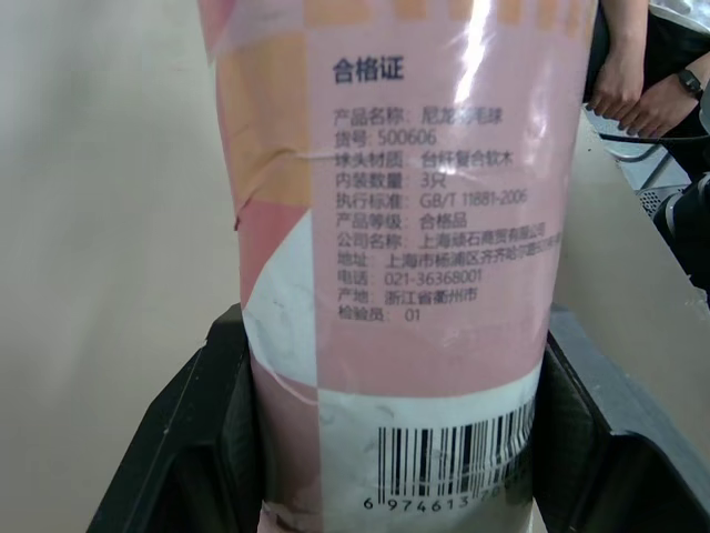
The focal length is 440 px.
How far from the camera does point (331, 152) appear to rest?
0.180 feet

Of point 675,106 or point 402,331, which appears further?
point 675,106

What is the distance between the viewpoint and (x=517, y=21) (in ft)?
0.18

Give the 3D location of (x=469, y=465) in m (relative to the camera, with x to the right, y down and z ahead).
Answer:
(0.016, 0.028, 0.060)

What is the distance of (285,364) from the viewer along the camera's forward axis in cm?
6.1

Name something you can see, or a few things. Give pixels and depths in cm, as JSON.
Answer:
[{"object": "labelled tube", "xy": [399, 223], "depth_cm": 5.5}]

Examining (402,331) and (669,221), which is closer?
(402,331)

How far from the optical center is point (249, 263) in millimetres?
63

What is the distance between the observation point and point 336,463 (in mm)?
60

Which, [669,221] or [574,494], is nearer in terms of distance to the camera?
[574,494]

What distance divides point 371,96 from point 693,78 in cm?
98.2

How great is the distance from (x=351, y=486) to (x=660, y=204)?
368 mm

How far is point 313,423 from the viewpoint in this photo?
60mm

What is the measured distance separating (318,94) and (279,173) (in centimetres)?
1.1

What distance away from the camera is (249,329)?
0.07 m

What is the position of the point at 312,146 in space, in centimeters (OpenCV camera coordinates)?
(-0.6, -1.5, 5.5)

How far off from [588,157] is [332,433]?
8.28 inches

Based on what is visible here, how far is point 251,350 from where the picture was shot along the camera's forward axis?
0.07 meters
